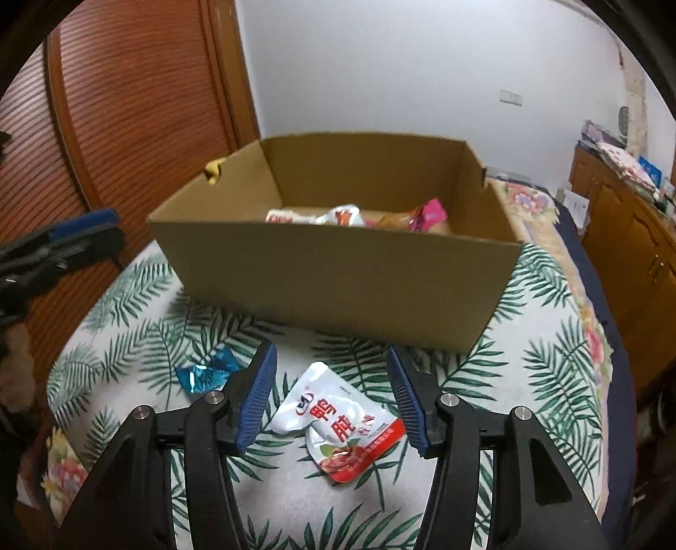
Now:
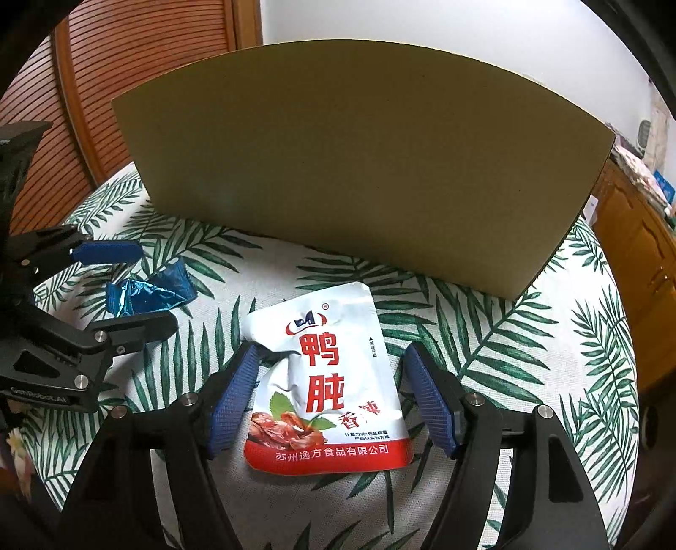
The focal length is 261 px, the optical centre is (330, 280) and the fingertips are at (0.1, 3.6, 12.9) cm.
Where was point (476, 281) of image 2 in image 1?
[435, 345]
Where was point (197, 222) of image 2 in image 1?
[231, 312]
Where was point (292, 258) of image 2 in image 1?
[306, 341]
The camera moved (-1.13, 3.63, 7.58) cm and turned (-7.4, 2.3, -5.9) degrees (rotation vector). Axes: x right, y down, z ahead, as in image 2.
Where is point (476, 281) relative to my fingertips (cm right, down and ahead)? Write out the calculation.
Match in image 1: (435, 345)
Lens distortion: too large to triangulate
Estimated depth ≈ 13.8 cm
Right of the camera ≈ 8.7 cm
Down from the camera ≈ 0.1 cm
Offset = (right, down, depth) - fingertips = (8.7, 0.1, 13.8) - (0.1, 3.6, 12.9) = (8.6, -3.5, 0.9) cm
Between the fingers? no
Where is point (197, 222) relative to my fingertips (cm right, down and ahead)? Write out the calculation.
Match in image 1: (231, 312)
Lens distortion: too large to triangulate
Estimated depth ≈ 19.1 cm
Right of the camera ≈ -11.0 cm
Down from the camera ≈ -4.8 cm
Offset = (right, down, depth) - fingertips = (-11.0, -4.8, 19.1) - (0.1, 3.6, 12.9) = (-11.1, -8.4, 6.2) cm
Between the fingers? no
